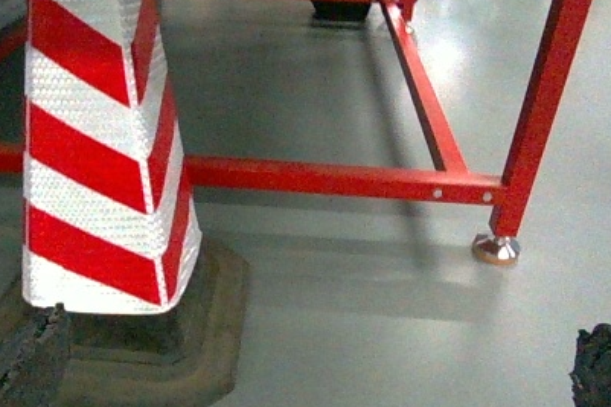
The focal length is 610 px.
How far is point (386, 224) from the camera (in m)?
1.152
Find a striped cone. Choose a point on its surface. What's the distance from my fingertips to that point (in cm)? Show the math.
Where the fingertips would meet: pixel (296, 319), depth ~ 10.1 cm
Striped cone: pixel (110, 224), depth ~ 73.5 cm
Ahead = object depth - fingertip depth = 73.5 - 10.1 = 63.4 cm
Right of the fingertips ~ -16.9 cm
Down from the fingertips ~ 2.8 cm
Distance = sqrt(ahead**2 + right**2 + down**2) = sqrt(63.4**2 + (-16.9)**2 + 2.8**2) = 65.7 cm
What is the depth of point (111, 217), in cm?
73.1
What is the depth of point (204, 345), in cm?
82.8
